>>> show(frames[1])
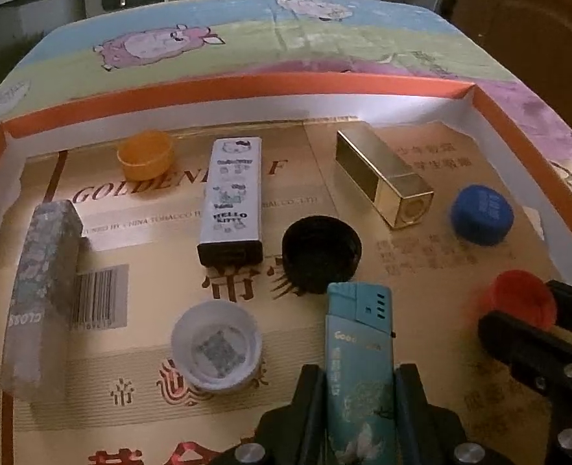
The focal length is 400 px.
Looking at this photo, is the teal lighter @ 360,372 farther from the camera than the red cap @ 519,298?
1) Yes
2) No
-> 2
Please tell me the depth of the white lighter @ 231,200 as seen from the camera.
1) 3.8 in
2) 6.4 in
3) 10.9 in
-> 2
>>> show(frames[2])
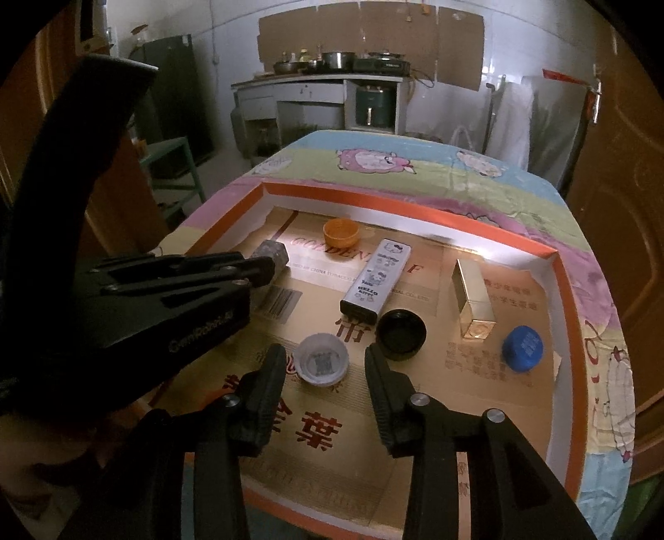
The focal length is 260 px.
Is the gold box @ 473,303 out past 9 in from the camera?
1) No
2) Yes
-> 1
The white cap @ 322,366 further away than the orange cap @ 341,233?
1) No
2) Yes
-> 1
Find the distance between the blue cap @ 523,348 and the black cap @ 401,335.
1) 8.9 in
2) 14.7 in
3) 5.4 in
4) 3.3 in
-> 4
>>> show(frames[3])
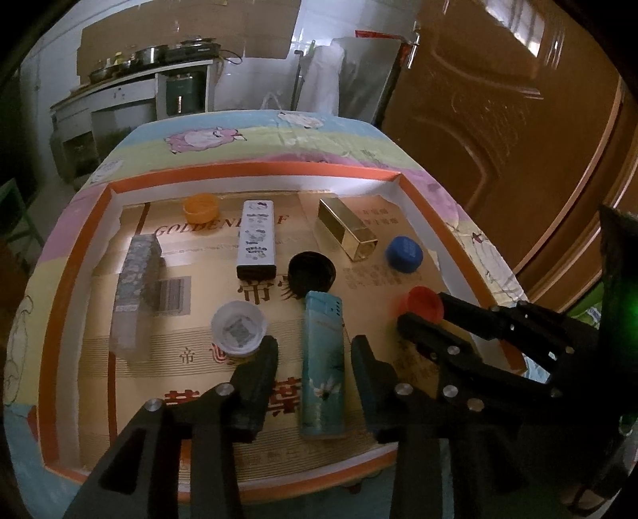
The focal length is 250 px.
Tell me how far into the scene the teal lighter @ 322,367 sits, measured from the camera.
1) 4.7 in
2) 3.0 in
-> 1
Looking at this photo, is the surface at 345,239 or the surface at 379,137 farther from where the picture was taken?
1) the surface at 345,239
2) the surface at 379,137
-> 2
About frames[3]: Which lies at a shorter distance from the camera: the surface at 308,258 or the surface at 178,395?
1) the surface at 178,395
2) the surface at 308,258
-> 1
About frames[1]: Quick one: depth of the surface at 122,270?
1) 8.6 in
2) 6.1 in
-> 2
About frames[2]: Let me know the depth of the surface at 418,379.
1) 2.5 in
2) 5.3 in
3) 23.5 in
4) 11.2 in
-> 2
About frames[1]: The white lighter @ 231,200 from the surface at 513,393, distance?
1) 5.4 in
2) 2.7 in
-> 1
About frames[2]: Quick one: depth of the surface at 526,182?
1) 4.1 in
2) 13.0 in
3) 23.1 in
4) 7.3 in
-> 2
